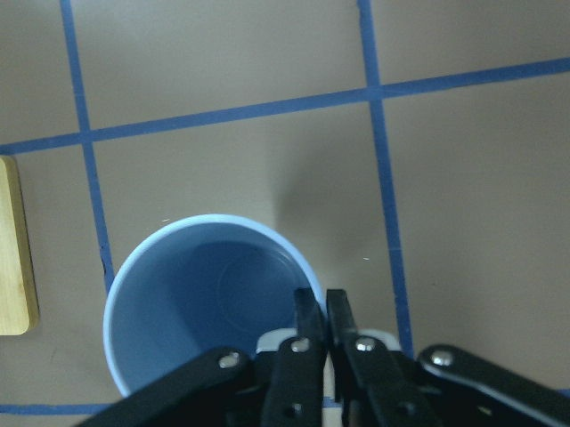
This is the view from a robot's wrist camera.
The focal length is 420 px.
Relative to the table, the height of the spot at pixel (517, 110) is 0.0 inches.
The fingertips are 6.4 inches off the table.
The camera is 12.5 inches above the table.
